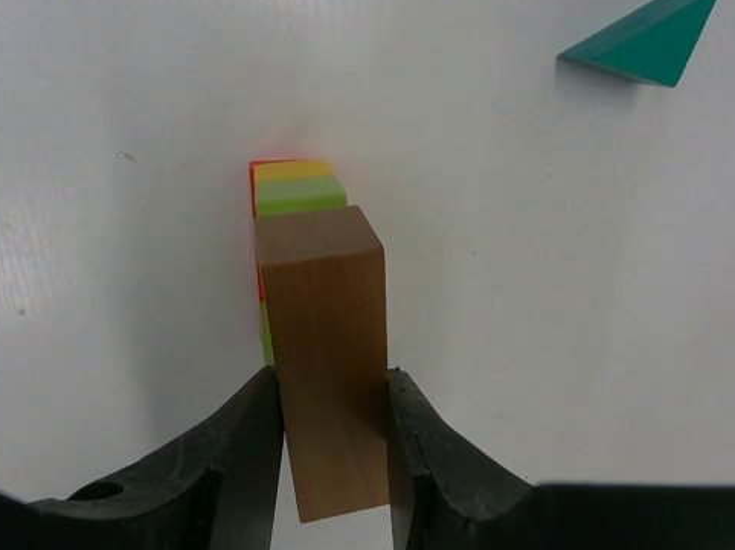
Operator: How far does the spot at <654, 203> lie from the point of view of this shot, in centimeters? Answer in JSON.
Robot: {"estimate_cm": 25.1}
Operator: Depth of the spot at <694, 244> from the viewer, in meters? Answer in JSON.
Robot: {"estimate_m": 0.262}
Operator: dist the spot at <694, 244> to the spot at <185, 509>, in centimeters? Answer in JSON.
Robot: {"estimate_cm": 26.0}
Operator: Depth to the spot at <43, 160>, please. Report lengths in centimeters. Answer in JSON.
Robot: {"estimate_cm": 20.3}
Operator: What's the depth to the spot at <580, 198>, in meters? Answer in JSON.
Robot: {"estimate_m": 0.244}
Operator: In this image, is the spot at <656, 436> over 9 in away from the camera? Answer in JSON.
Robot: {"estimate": true}
